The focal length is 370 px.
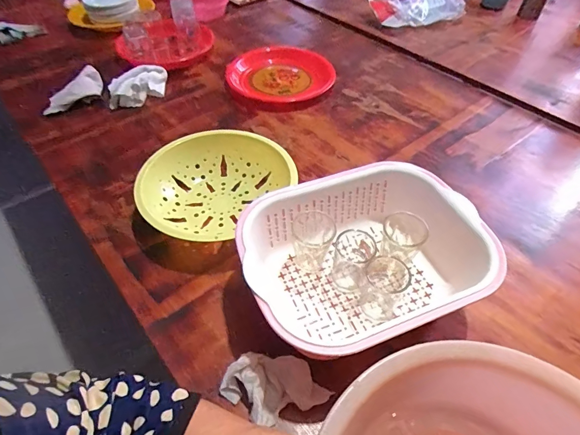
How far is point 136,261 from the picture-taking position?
56.4cm

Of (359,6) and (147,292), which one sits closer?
(147,292)

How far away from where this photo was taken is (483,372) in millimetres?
370

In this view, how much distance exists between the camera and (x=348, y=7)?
1250mm

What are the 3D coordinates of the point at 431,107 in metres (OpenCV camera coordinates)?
(0.322, -0.251, 0.835)

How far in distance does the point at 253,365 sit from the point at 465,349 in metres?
0.231

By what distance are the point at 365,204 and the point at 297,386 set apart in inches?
11.10

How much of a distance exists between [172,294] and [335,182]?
0.283m

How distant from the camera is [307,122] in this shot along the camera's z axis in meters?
0.800

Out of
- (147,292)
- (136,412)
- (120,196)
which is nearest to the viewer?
(136,412)

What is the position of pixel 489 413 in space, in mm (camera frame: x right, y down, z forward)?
(213, 210, 392)

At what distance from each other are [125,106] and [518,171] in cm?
83.5

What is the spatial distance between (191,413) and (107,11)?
1167mm

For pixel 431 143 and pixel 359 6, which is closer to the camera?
pixel 431 143

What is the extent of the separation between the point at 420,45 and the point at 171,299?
94.3cm

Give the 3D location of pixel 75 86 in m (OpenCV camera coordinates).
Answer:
(-0.500, -0.305, 0.853)

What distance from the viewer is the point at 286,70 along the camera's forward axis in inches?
37.53

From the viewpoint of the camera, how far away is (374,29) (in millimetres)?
1074

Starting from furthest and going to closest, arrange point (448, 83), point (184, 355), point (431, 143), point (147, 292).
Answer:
1. point (448, 83)
2. point (431, 143)
3. point (147, 292)
4. point (184, 355)

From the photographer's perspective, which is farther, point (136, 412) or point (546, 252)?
point (546, 252)

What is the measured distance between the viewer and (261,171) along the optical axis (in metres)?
0.671

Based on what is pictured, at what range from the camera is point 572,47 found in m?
1.082

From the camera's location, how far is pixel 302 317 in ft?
1.606
